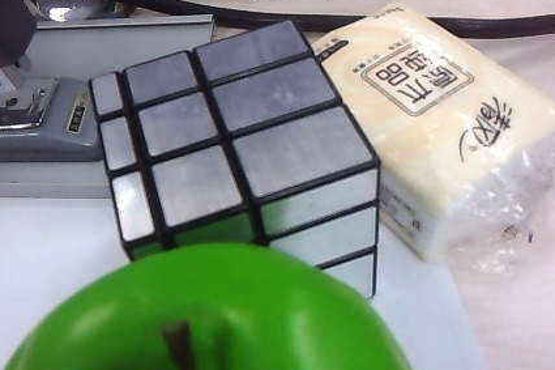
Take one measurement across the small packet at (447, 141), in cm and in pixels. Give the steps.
Real size ≈ 8.4 cm
Edges: (329, 33), (531, 217)
Apparent size = √((531 − 329)² + (217 − 33)²) = 273 px
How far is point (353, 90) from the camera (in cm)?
17.7
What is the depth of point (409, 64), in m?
0.18
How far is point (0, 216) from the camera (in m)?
0.21
